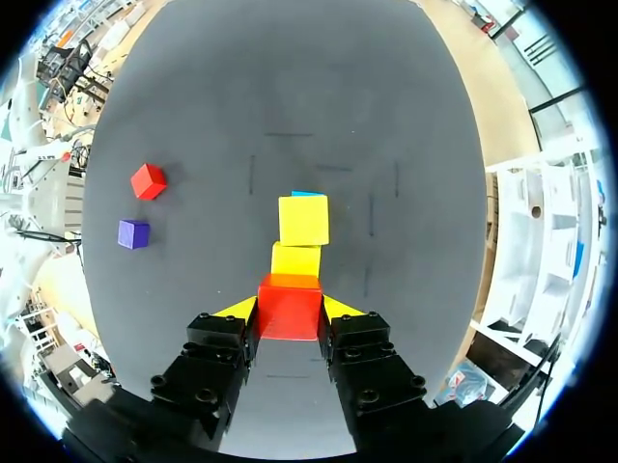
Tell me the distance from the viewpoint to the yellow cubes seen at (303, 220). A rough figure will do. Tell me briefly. That's 123 mm.
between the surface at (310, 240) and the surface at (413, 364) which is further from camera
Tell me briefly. That's the surface at (413, 364).
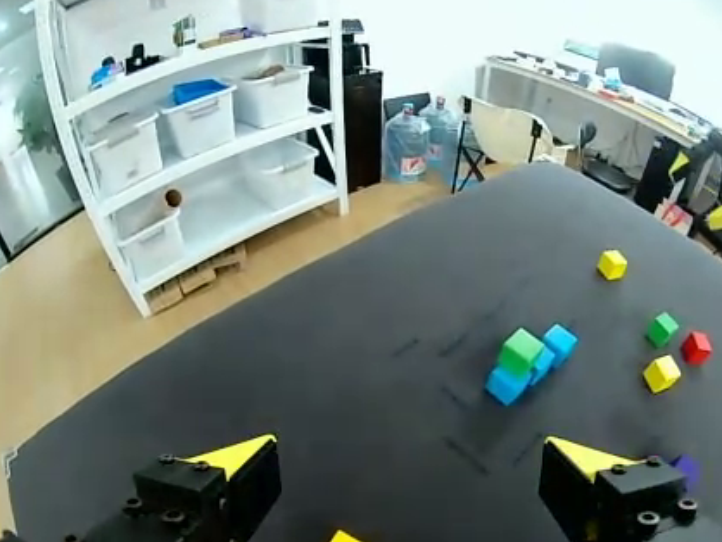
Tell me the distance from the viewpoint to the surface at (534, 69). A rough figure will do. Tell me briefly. That's 2014 mm.
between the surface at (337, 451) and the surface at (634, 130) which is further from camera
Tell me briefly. That's the surface at (634, 130).
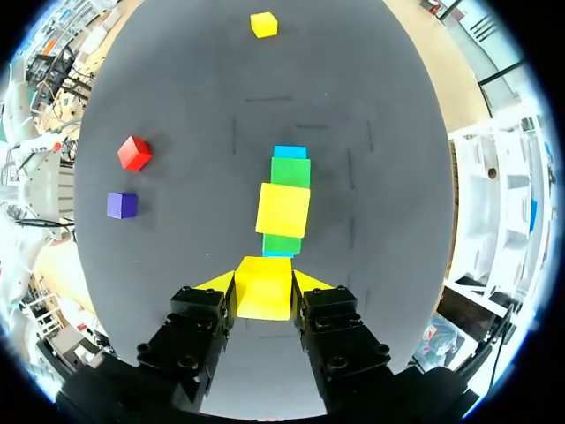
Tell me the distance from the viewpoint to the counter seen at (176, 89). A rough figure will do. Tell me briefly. That's 192 mm.
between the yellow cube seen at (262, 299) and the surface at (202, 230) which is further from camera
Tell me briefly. That's the surface at (202, 230).
